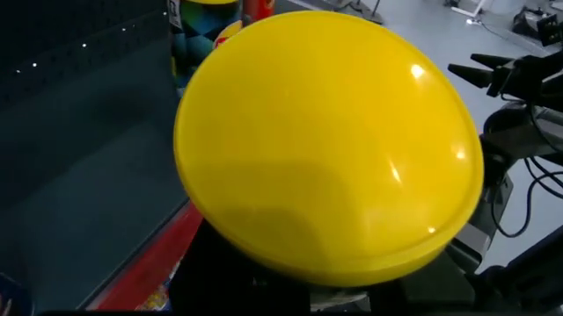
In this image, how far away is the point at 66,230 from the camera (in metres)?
0.28

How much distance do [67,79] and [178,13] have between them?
0.29 metres

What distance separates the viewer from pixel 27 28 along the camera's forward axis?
0.37 m

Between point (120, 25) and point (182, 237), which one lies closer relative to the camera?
point (182, 237)

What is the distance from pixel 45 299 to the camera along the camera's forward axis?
237 millimetres

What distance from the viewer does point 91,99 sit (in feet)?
1.36

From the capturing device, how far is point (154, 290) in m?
0.28

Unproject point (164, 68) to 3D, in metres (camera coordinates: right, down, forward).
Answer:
(-0.201, -0.160, 0.490)

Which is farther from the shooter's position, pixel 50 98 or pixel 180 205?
pixel 50 98

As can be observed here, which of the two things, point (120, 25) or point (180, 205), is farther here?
point (120, 25)

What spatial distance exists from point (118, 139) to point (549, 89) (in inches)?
26.05

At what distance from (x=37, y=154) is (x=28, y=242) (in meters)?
0.12

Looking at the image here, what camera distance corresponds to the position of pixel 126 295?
0.833 feet

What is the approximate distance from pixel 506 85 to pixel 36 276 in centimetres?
70.2

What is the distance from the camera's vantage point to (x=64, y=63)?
0.42m

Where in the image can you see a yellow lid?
(330, 144)

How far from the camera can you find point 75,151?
348mm

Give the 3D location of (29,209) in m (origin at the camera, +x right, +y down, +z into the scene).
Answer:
(-0.256, 0.048, 0.291)
